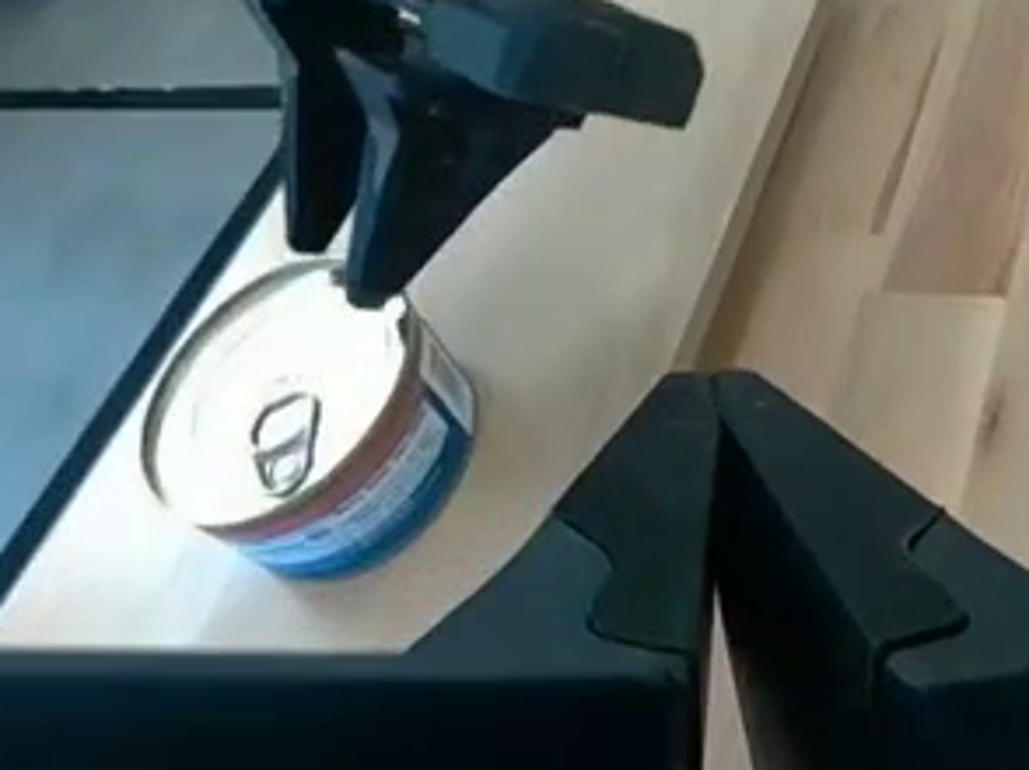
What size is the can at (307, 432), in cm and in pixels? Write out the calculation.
Real span: about 7.3 cm
Edge pixels: (238, 546), (386, 304)
Span in the image = sqrt((386 - 238)^2 + (546 - 304)^2) = 284 px
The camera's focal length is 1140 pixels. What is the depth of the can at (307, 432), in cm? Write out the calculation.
Distance = focal length * real span / span in the image = 1140 * 7.3 / 284 = 29.3 cm
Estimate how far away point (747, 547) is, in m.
0.085
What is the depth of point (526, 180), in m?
0.395
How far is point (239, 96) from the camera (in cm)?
241.6
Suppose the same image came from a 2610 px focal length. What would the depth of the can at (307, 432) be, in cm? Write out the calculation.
Distance = focal length * real span / span in the image = 2610 * 7.3 / 284 = 67.1 cm
